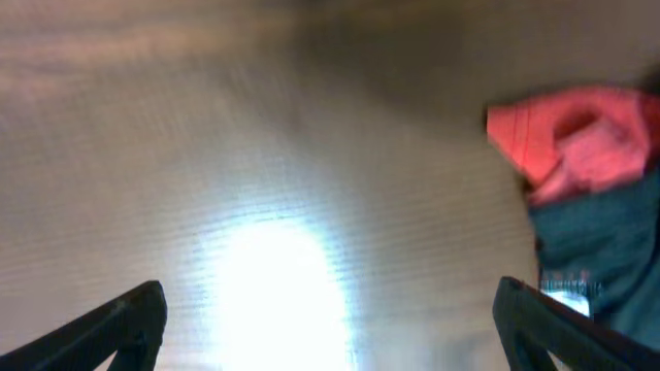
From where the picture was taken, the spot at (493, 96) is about 17.0cm away.
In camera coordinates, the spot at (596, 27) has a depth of 16.2cm.
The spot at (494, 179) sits 17.8cm from the camera.
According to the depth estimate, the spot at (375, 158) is 17.8cm from the camera.
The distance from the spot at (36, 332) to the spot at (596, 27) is 35.5cm.
